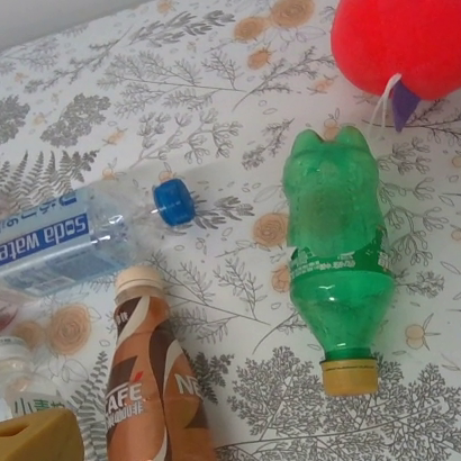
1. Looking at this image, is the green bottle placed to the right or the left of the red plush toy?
Left.
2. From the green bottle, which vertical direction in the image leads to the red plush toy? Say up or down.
Up.
